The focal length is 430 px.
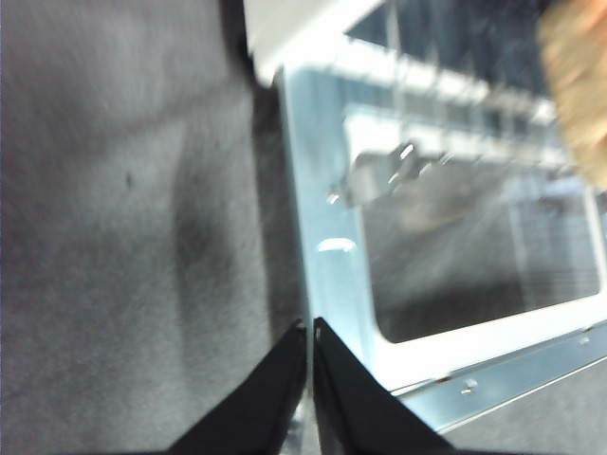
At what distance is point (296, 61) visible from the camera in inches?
7.03

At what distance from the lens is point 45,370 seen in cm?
14.7

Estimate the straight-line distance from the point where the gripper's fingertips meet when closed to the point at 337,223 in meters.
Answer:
0.055

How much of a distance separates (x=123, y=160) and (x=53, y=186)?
0.027m

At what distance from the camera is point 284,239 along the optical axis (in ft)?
0.691

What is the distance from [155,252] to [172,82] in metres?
0.077

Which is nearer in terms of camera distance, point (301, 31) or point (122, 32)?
point (301, 31)

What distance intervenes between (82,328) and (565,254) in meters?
0.366

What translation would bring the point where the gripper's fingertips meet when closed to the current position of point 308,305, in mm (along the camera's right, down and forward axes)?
(-1, 3, 32)

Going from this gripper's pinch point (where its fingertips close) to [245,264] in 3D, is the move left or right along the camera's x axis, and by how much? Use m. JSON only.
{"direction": "left", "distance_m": 0.030}

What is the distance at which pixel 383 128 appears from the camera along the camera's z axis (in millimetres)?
223

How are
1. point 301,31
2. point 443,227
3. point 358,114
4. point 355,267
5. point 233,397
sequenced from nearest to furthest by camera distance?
point 233,397, point 301,31, point 355,267, point 358,114, point 443,227

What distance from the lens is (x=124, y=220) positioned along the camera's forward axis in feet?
0.560

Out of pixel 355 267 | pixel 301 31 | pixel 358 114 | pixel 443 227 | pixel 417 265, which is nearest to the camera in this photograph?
pixel 301 31

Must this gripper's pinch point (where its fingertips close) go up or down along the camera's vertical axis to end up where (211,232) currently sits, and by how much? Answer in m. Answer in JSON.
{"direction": "up", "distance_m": 0.025}

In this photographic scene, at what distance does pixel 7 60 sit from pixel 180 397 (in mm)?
143

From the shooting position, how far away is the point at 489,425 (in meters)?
0.274

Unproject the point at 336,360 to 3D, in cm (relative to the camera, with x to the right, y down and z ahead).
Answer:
(0.5, 2.8, 9.2)

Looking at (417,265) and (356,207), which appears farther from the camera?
(417,265)

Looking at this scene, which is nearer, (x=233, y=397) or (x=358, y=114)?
(x=233, y=397)

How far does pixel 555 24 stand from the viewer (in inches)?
8.75

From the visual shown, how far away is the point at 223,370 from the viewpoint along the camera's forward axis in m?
0.182

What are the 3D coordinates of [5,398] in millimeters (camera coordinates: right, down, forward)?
(-99, 55, 139)

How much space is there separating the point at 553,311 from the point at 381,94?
16.9 centimetres

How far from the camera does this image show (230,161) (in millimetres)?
202

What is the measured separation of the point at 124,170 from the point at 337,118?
0.091 metres

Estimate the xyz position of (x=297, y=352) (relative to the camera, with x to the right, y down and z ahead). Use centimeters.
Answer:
(-0.3, 2.8, 9.6)
